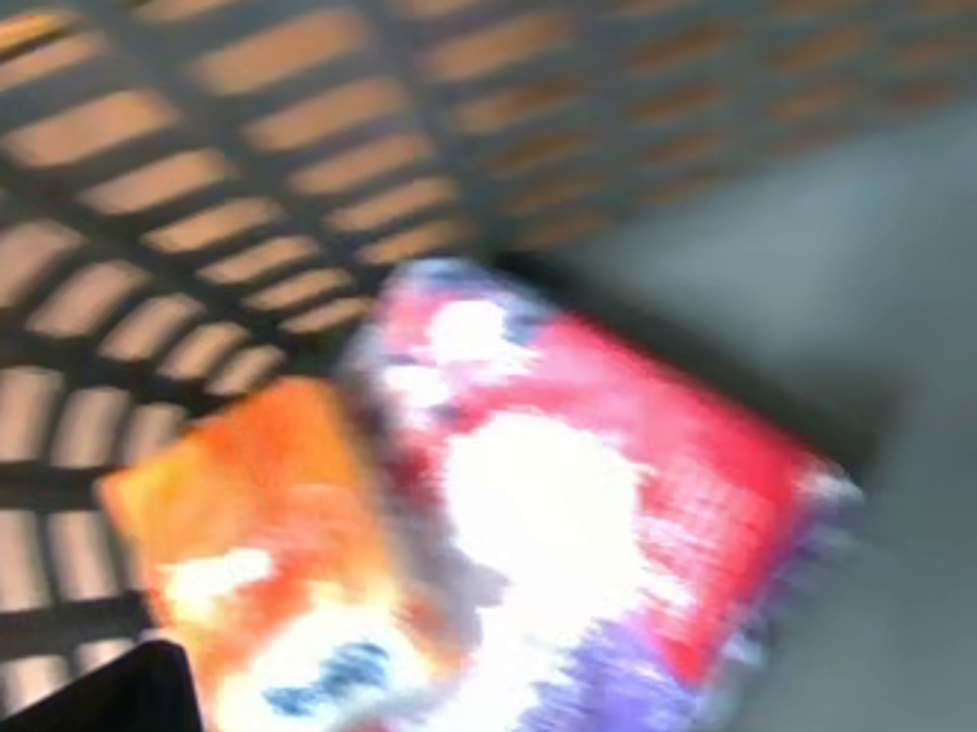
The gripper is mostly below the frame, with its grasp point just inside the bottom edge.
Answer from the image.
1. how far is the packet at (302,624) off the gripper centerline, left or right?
6.5 cm left
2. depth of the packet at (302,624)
around 20.5 cm
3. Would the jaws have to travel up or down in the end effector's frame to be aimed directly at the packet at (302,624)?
down
